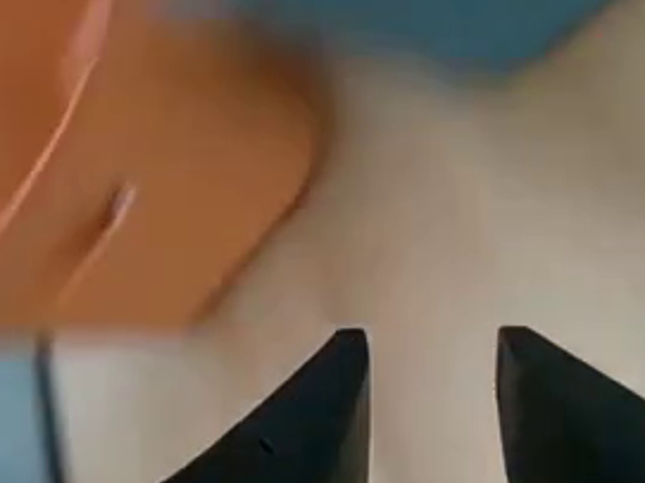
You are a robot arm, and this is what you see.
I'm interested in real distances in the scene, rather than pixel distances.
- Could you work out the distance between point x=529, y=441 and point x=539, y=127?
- 7.2 in
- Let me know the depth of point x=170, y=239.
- 11.9 in
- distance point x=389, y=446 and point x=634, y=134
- 5.3 in
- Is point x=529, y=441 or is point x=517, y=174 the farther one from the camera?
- Point x=517, y=174
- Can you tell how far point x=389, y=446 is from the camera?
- 10.8 in
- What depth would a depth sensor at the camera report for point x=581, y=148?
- 9.6 in
